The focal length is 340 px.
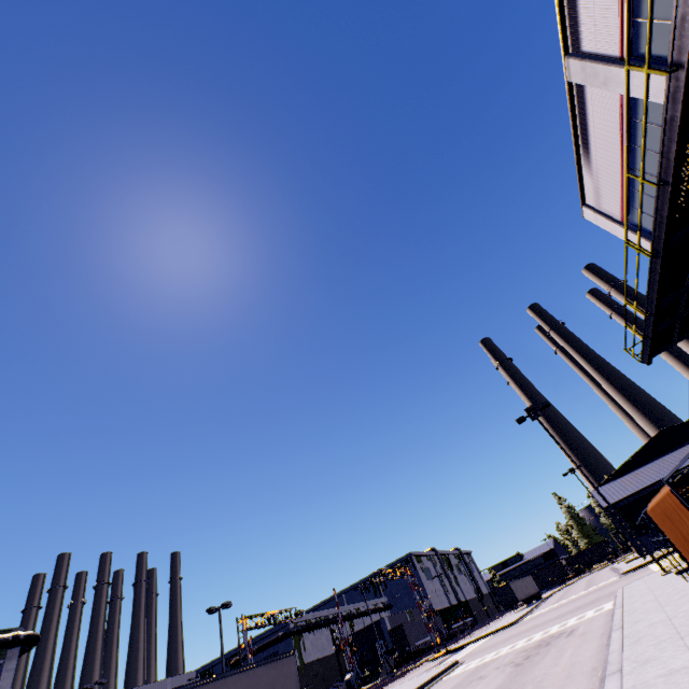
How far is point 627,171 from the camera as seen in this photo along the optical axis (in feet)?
30.9

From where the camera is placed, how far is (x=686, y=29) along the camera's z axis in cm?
611

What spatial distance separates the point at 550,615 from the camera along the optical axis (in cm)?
2772

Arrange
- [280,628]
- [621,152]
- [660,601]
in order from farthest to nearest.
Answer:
1. [280,628]
2. [621,152]
3. [660,601]

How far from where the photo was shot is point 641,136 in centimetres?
1288

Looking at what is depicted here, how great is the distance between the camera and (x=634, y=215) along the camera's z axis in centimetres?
1616

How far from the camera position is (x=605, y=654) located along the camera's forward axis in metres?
9.38

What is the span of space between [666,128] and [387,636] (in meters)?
72.6

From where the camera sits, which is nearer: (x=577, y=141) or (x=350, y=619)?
(x=577, y=141)

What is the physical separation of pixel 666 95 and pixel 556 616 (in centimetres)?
3201

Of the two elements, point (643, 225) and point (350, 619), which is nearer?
point (643, 225)

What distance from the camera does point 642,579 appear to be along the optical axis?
64.5ft

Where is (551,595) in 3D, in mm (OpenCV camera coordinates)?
(35849, 43485, 59594)

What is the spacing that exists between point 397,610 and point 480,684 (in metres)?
72.9

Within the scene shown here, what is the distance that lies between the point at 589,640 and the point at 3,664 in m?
47.3

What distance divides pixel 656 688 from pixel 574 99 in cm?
1842

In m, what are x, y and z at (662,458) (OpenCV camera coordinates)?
(39.68, 14.17, 42.97)

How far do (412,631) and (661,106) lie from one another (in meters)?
59.0

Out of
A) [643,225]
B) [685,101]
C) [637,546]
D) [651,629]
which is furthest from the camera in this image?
[637,546]

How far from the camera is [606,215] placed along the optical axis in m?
17.6

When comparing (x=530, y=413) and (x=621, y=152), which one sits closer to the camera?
(x=621, y=152)

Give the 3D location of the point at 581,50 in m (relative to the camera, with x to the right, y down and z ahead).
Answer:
(8.52, -10.57, 12.37)

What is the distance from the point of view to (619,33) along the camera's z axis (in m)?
10.8
